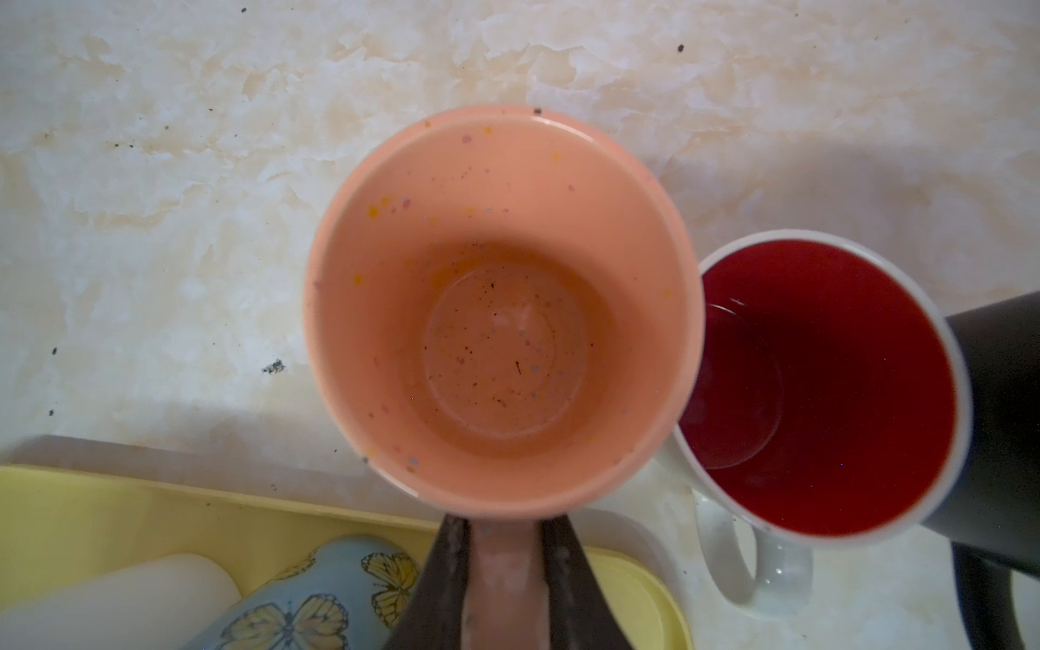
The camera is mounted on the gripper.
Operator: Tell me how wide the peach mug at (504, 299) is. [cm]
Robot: 8.6
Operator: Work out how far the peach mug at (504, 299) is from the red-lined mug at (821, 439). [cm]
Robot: 13.6
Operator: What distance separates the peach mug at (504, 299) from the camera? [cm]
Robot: 13.4
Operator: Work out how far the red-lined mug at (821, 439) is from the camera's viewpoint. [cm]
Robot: 14.4
